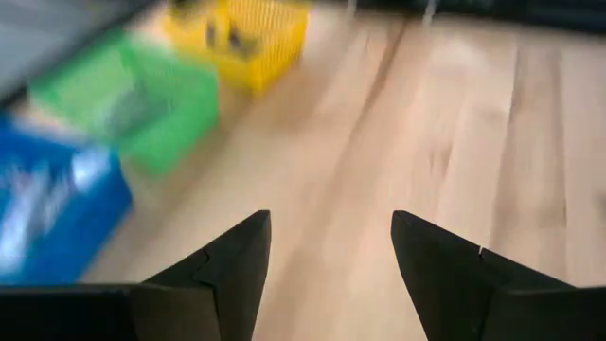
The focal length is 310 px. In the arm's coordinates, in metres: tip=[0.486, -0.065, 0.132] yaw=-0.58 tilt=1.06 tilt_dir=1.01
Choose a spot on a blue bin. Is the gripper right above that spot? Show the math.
Blue bin: at (60, 255)
Going straight down, the gripper lands at: (328, 325)
Offset right in the picture ≈ -0.183 m
Offset up in the picture ≈ 0.037 m
Picture right, in the arm's axes = (cos(yaw), sin(yaw)) = (cos(-0.58), sin(-0.58)) = (0.836, -0.548)
Picture up, in the arm's axes = (-sin(yaw), cos(yaw)) = (0.548, 0.836)
Move = offset right × picture right + offset up × picture up = -0.183 × (0.836, -0.548) + 0.037 × (0.548, 0.836) = (-0.133, 0.131) m
Target = tip + move = (0.486, -0.065) + (-0.133, 0.131) = (0.353, 0.066) m
Distance to move = √((-0.133)² + 0.131²) = 0.187 m
Lined up (within 0.02 m)? 0.187 ≥ 0.02, so no
